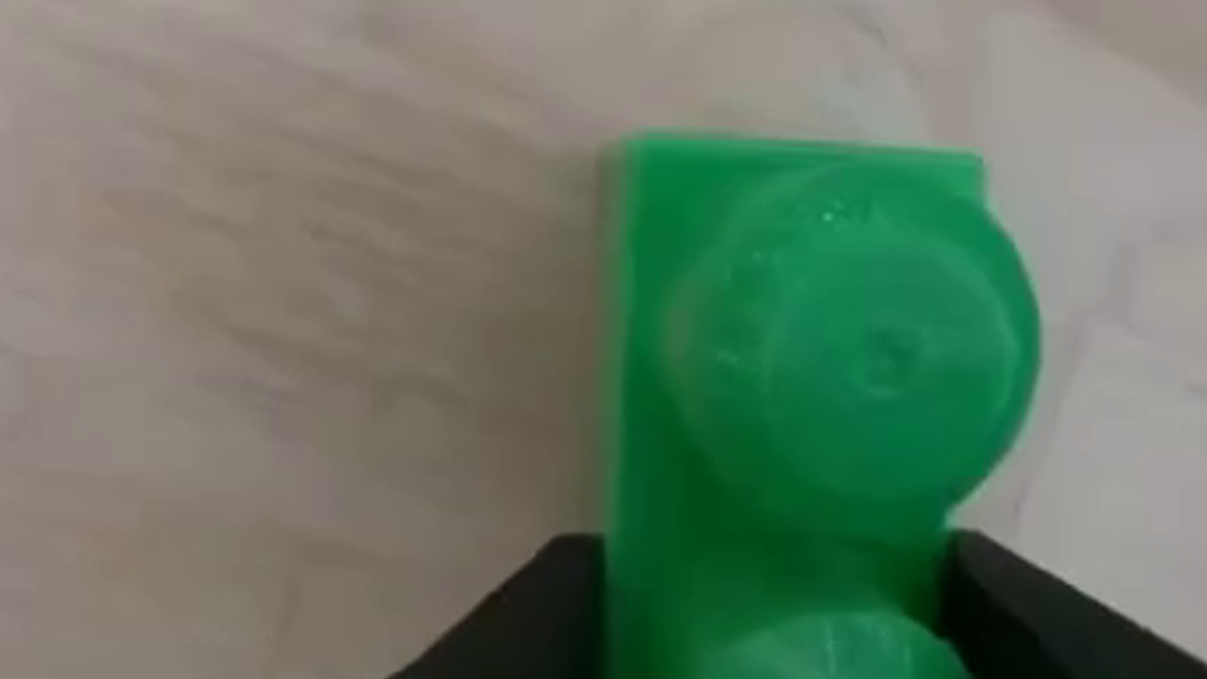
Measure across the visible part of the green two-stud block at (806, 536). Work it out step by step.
Real size ≈ 2.8 cm
Edges: (603, 523), (945, 545)
Size in pixels = √((945 − 603)² + (545 − 523)²) = 343 px
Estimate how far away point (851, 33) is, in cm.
11.1
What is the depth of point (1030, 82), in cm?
11.5
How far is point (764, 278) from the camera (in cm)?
7.9
